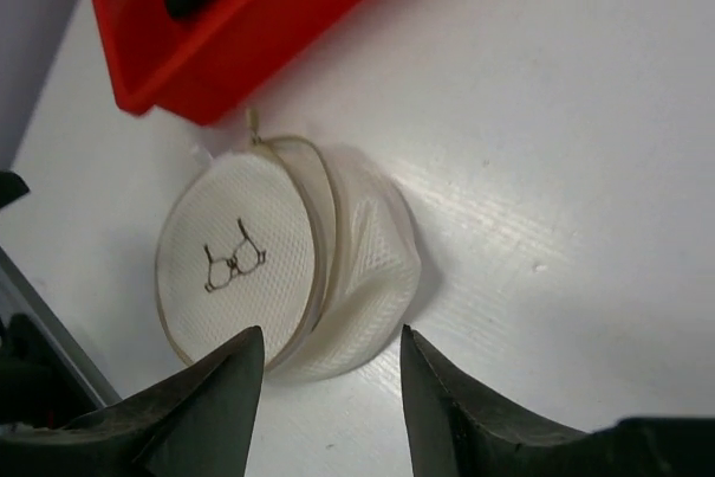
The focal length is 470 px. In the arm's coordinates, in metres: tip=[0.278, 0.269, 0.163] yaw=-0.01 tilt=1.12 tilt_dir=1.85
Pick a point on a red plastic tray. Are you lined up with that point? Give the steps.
Red plastic tray: pixel (196, 65)
Going straight down, the gripper lands at: (468, 350)
Gap right in the image ≈ -0.161 m
Gap up in the image ≈ 0.196 m
Image right, in the arm's axes = (cos(yaw), sin(yaw)) = (cos(-0.01), sin(-0.01)) = (1.000, -0.010)
Image up, in the arm's axes = (-sin(yaw), cos(yaw)) = (0.010, 1.000)
Move = gap right × image right + gap up × image up = -0.161 × (1.000, -0.010) + 0.196 × (0.010, 1.000) = (-0.159, 0.198) m
Target = tip + move = (0.278, 0.269) + (-0.159, 0.198) = (0.119, 0.467) m
Length of the move = √((-0.159)² + 0.198²) = 0.254 m
Lined up (within 0.02 m)? 0.254 ≥ 0.02, so no
